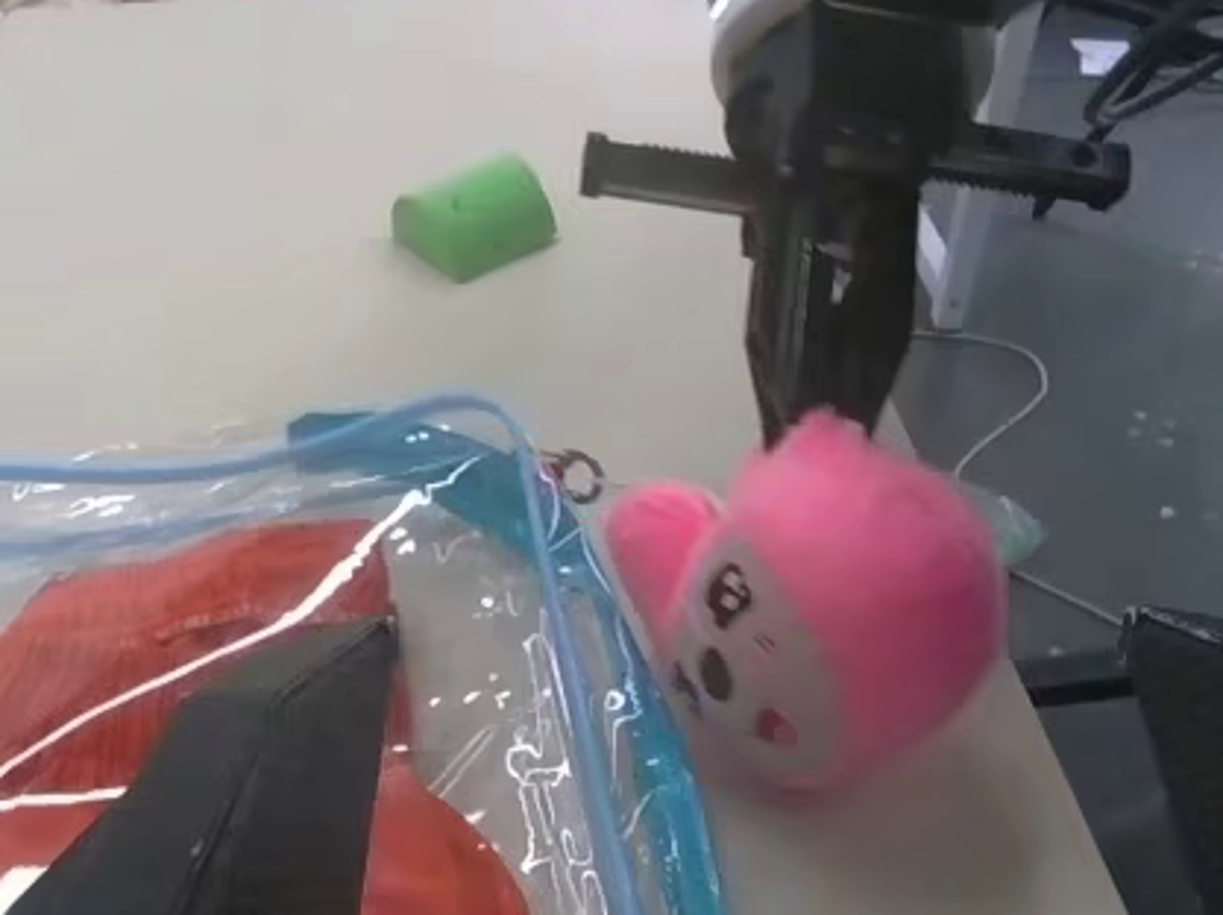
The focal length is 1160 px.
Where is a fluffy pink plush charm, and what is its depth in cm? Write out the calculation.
Pixel: (825, 611)
Edges: (758, 454), (893, 754)
Span in the image = sqrt((893 - 758)^2 + (754 - 454)^2) = 329 px
Actual span ≈ 6.9 cm
Depth = focal length * actual span / span in the image = 1160 * 6.9 / 329 = 24.3 cm
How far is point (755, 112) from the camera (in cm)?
25.0
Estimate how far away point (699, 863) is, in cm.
25.2
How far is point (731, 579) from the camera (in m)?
0.24
